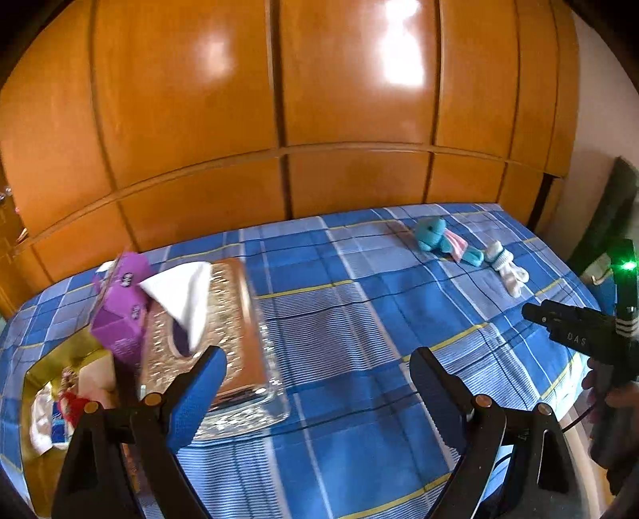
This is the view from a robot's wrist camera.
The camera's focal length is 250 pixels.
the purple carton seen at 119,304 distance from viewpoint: 183mm.
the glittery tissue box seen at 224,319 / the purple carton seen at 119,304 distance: 117mm.
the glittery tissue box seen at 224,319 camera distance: 197mm.
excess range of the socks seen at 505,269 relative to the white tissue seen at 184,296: 187mm.
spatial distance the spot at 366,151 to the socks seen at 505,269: 400mm.
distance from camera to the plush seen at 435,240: 426mm.
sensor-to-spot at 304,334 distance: 314mm.
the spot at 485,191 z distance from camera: 676mm.
